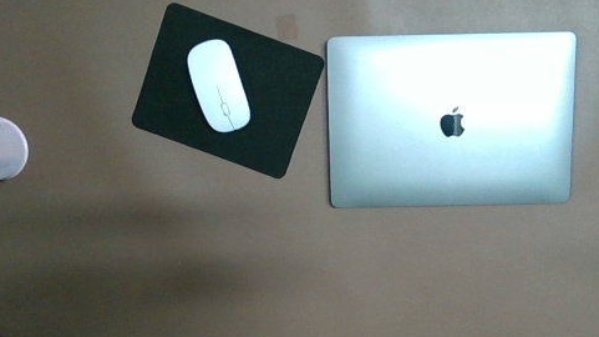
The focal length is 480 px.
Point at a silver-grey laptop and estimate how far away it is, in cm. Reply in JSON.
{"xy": [443, 119], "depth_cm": 59.6}
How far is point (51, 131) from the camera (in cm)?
61.5
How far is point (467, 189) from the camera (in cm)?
60.8
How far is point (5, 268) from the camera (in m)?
0.642
